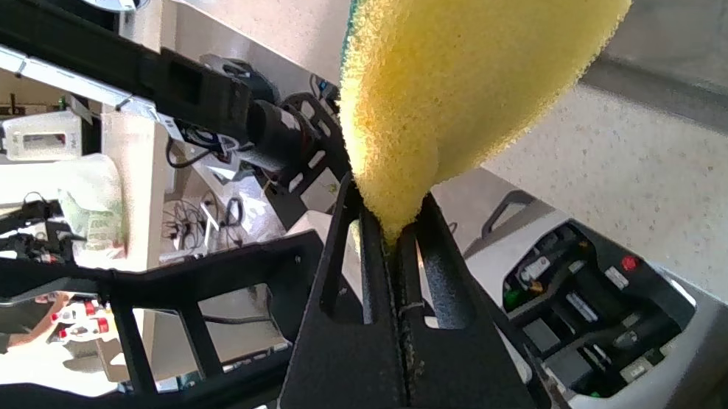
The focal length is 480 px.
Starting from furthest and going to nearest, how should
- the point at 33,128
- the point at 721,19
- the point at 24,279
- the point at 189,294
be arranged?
the point at 33,128 → the point at 721,19 → the point at 189,294 → the point at 24,279

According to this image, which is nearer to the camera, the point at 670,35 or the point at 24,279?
the point at 24,279

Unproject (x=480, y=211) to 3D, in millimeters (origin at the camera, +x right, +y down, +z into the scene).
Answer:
(307, 18, 1273)

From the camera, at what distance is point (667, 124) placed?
0.35 metres

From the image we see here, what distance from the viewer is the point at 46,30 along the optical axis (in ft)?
1.31

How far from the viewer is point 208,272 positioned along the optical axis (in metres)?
0.31

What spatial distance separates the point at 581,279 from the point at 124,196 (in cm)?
137.1

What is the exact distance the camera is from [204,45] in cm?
284.0

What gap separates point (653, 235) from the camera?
14.34 inches

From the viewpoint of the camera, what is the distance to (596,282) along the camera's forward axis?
1050mm

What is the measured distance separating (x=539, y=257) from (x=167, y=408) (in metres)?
1.05

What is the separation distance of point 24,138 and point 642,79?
1986mm

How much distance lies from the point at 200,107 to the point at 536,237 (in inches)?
34.43

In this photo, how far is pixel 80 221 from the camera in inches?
59.65

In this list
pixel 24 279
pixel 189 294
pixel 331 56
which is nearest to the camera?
pixel 24 279

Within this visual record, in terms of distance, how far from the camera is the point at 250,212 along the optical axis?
2.73m

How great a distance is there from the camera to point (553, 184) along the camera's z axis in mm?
421

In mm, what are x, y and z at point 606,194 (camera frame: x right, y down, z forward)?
(193, -8, 389)

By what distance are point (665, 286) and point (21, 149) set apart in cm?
203.4

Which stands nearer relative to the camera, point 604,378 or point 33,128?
point 604,378

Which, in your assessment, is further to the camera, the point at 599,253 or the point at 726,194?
the point at 599,253

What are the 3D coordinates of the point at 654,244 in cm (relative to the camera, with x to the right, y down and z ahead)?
(21.7, 3.0, 36.4)

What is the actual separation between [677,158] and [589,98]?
79 mm
